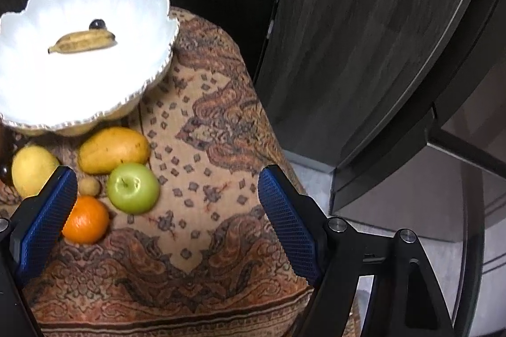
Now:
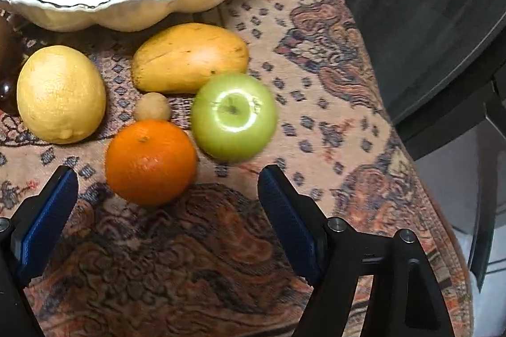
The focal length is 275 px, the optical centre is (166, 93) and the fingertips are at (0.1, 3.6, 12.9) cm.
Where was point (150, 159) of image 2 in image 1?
[79, 217]
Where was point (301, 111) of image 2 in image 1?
[189, 179]
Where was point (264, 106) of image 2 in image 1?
[144, 183]
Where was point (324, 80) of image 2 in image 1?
[211, 155]
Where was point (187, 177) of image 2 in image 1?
[103, 224]
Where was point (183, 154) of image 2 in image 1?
[99, 211]
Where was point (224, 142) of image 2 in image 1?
[123, 203]
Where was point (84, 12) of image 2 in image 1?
[45, 130]
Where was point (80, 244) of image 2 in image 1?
[52, 261]
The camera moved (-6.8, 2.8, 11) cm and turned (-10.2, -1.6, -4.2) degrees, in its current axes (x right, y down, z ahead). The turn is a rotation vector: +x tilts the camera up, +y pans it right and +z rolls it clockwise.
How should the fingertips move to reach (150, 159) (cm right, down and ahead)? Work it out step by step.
Match in image 1: (79, 217)
Lens distortion: too large to triangulate
Depth by eye: about 12.7 cm
Right of the camera = (x - centre x) * depth / focal length = (150 - 166) * 12.7 / 275 = -0.7 cm
Down from the camera = (y - centre y) * depth / focal length = (159 - 93) * 12.7 / 275 = 3.0 cm
From the fingertips = (right, down, depth) - fingertips = (-0.7, 3.0, 12.7) - (0.1, 3.6, 12.9) = (-0.8, -0.6, -0.2) cm
Between the fingers? yes
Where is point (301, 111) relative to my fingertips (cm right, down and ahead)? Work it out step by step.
Match in image 1: (189, 179)
Lens distortion: too large to triangulate
Depth by eye: about 17.6 cm
Right of the camera: about 9.4 cm
Down from the camera: about 1.3 cm
From the fingertips = (right, down, depth) - fingertips = (9.4, 1.3, 17.6) - (0.1, 3.6, 12.9) = (9.3, -2.3, 4.7) cm
Between the fingers? no
